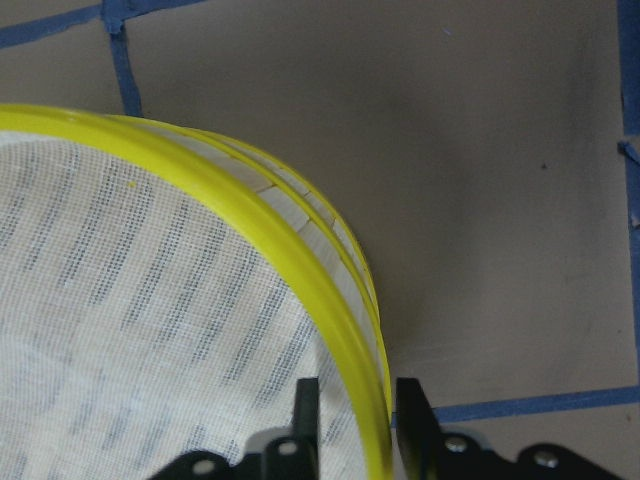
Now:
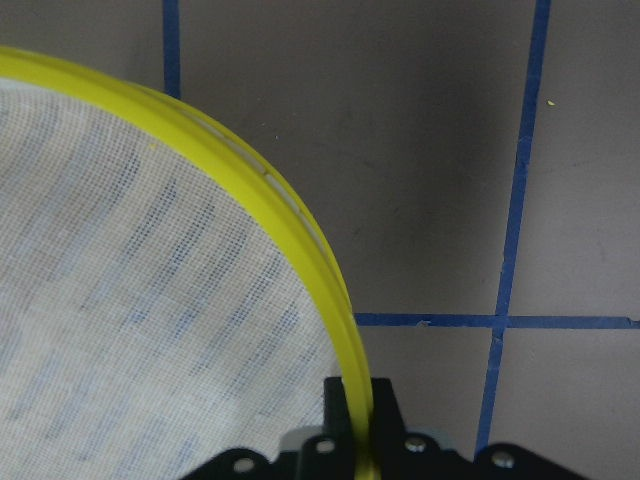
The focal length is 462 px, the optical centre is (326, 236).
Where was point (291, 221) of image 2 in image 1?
moved
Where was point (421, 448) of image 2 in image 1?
on the gripper
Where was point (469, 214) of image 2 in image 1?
out of view
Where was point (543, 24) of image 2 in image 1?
out of view
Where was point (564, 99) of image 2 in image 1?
out of view
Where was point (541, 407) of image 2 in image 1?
out of view
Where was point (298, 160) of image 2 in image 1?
out of view
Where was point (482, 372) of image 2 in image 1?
out of view
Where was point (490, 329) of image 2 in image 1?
out of view
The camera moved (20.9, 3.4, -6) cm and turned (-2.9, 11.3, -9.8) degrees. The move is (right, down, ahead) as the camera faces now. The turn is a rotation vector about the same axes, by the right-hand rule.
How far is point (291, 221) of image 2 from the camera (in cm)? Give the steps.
Same point in image 1: it moved, so can't triangulate
Depth ≈ 11.6 cm
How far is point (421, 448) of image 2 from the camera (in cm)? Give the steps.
Same point in image 1: it moves with the camera, so can't triangulate
Depth ≈ 11.1 cm
